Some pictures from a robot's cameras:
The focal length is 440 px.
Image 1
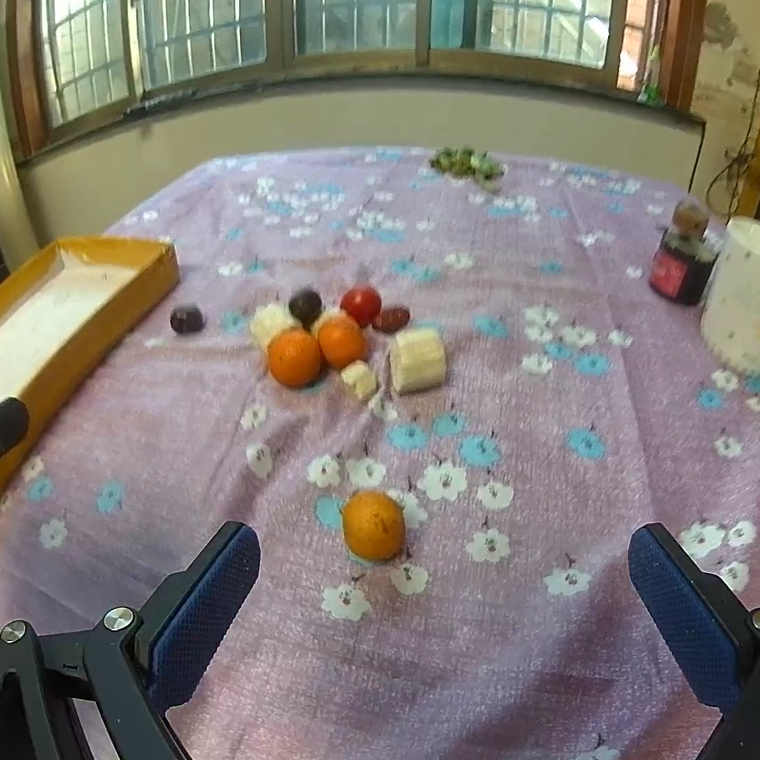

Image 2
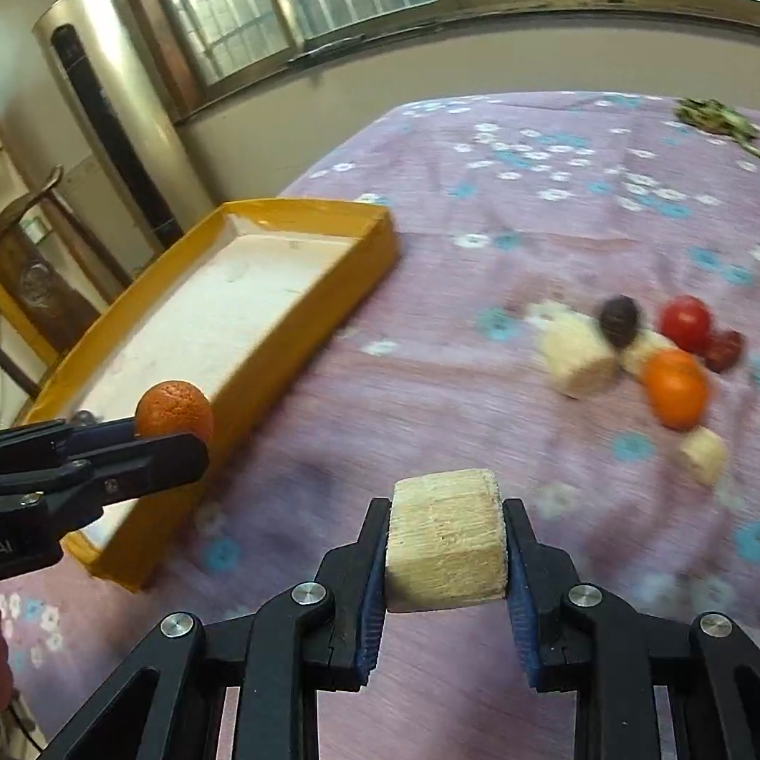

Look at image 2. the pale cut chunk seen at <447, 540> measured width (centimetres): 2.7
